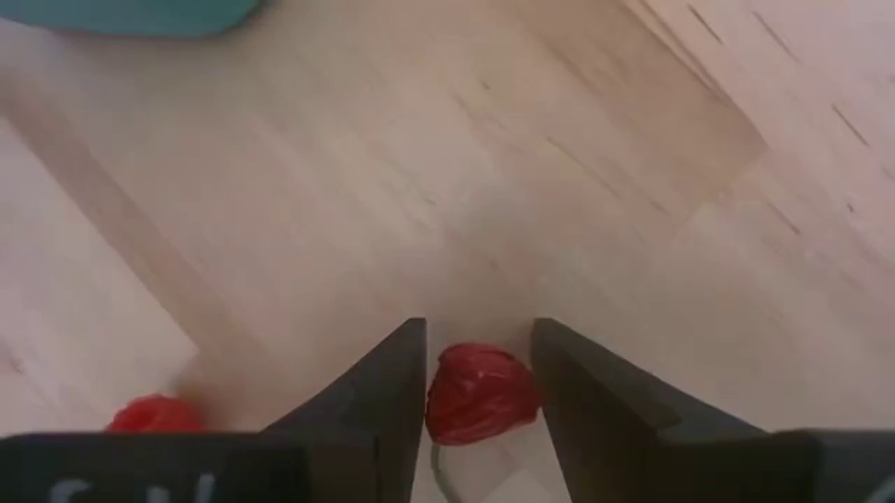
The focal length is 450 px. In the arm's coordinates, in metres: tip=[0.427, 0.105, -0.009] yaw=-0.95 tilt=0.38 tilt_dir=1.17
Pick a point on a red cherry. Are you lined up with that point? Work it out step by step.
Red cherry: pixel (480, 391)
Going straight down, the gripper lands at: (488, 330)
Error right in the image ≈ 0.000 m
Error up in the image ≈ -0.011 m
Image right, in the arm's axes = (cos(yaw), sin(yaw)) = (cos(-0.95), sin(-0.95)) = (0.582, -0.813)
Image up, in the arm's axes = (-sin(yaw), cos(yaw)) = (0.813, 0.582)
Move = error right × image right + error up × image up = 0.000 × (0.582, -0.813) + (-0.011) × (0.813, 0.582) = (-0.009, -0.006) m
Target = tip + move = (0.427, 0.105) + (-0.009, -0.006) = (0.418, 0.099) m
Length of the move = √((-0.009)² + (-0.006)²) = 0.011 m
Lined up (within 0.02 m)? 0.011 < 0.02, so yes
